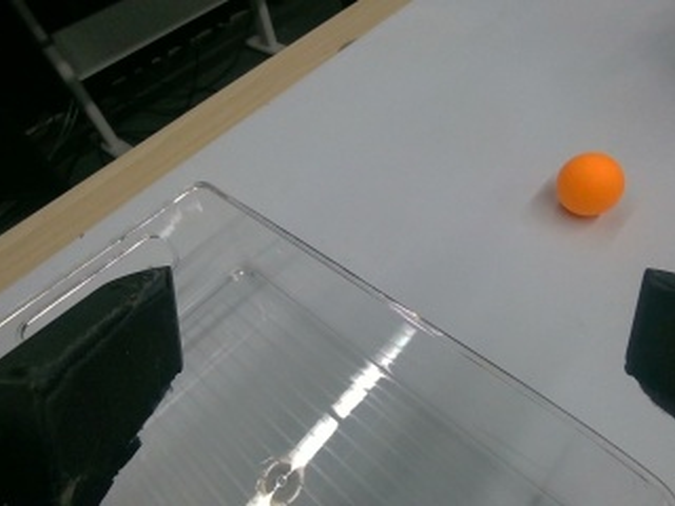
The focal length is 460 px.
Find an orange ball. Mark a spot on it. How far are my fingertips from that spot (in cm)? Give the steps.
Where the fingertips would meet: at (401, 283), depth ≈ 11.4 cm
Orange ball: at (591, 173), depth ≈ 28.1 cm
Ahead = object depth - fingertip depth = 28.1 - 11.4 = 16.7 cm
Right of the fingertips ≈ 13.1 cm
Down from the fingertips ≈ -5.6 cm
Distance = √(ahead² + right² + down²) = √(16.7² + 13.1² + (-5.6)²) = 22.0 cm
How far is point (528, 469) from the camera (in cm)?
22.0
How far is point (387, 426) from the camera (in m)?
0.24
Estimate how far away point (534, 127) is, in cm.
37.0
